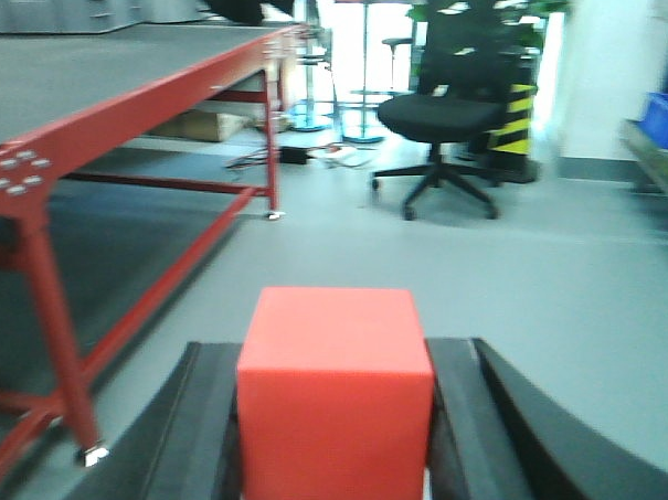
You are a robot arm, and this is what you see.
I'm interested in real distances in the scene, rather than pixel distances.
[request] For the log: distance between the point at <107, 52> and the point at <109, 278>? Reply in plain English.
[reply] That's roughly 2.6 feet.
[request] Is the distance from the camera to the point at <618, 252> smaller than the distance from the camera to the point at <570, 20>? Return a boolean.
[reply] true
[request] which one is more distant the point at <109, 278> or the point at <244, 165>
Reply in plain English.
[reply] It would be the point at <244, 165>.
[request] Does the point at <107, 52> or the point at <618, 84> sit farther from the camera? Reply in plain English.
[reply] The point at <618, 84> is farther.
